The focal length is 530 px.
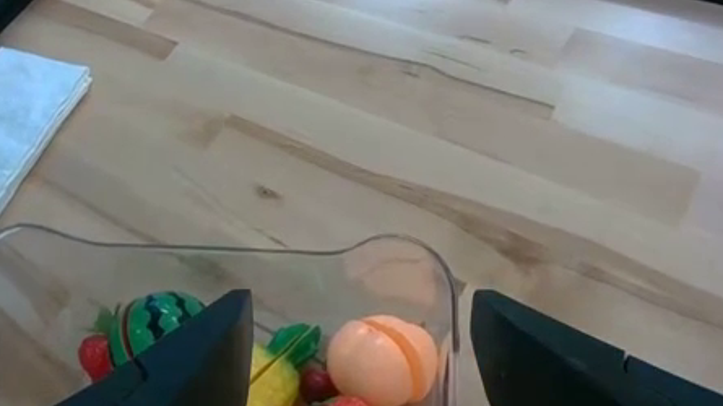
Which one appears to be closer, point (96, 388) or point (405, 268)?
point (96, 388)

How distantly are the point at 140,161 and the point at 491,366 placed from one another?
37.8cm

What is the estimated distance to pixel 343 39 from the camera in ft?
1.451

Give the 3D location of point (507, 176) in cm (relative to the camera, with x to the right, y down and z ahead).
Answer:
(9.7, -1.8, 36.1)

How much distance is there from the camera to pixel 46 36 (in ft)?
1.667

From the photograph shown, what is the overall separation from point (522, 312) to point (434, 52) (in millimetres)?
352

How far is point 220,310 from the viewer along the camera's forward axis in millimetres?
93

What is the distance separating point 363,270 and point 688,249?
0.632 ft

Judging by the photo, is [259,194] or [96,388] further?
[259,194]

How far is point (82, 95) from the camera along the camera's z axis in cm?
45.7

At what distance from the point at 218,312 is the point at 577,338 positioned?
0.060 meters

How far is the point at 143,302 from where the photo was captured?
29.8 cm

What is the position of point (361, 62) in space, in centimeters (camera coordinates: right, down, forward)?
(-0.1, -11.1, 42.7)

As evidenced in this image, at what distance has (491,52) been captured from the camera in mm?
412

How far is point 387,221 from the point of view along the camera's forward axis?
0.358 metres

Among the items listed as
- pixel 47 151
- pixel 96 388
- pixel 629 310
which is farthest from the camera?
pixel 47 151

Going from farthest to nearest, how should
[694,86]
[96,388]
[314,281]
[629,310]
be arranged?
[694,86]
[314,281]
[629,310]
[96,388]

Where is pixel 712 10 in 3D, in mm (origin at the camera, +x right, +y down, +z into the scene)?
(251, -137, 399)

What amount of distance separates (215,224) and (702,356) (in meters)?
0.308

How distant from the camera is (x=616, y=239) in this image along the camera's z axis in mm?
331

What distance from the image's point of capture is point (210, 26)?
1.561ft

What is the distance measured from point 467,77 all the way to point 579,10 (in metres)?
0.102

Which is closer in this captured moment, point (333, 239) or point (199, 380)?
point (199, 380)
